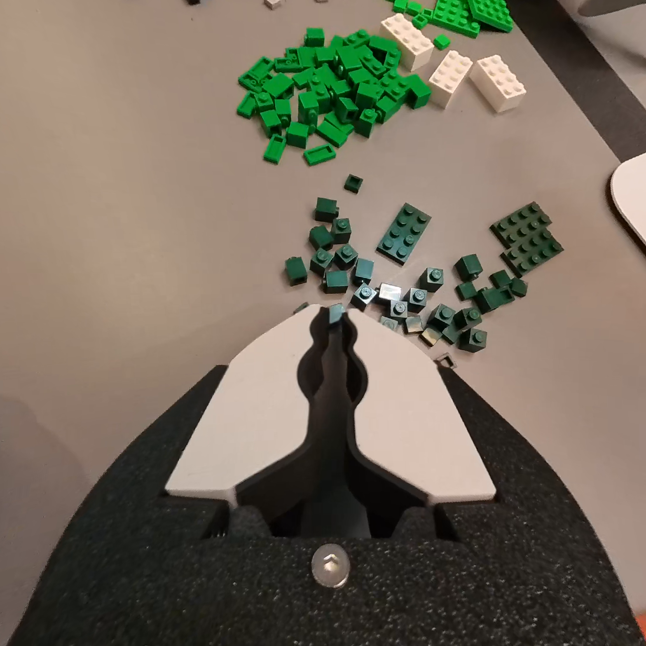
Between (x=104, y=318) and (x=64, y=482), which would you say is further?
(x=104, y=318)

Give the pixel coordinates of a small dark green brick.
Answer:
(336, 314)

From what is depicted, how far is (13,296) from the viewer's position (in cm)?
14.5

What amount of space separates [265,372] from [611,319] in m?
0.182

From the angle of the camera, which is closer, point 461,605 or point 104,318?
point 461,605

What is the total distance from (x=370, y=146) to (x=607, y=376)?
0.171 metres

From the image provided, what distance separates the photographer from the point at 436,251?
0.171 m

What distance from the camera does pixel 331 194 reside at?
17.6 centimetres

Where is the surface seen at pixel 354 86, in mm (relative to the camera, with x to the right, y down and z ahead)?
(18, -128, 184)

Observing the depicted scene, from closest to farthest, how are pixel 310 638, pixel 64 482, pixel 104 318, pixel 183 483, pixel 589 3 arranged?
pixel 310 638 → pixel 183 483 → pixel 64 482 → pixel 104 318 → pixel 589 3

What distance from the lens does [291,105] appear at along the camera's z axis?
19.3 cm

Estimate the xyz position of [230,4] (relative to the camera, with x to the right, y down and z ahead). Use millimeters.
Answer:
(-55, -195, 214)

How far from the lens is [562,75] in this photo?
0.223 meters

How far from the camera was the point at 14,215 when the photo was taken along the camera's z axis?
0.157 meters

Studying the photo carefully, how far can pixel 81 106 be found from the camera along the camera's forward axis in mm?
180

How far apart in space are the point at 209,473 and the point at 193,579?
0.020 metres

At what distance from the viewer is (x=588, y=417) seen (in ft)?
0.488

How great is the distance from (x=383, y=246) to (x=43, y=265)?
15.3 centimetres

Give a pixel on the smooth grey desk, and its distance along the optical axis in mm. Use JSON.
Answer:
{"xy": [89, 155], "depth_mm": 171}
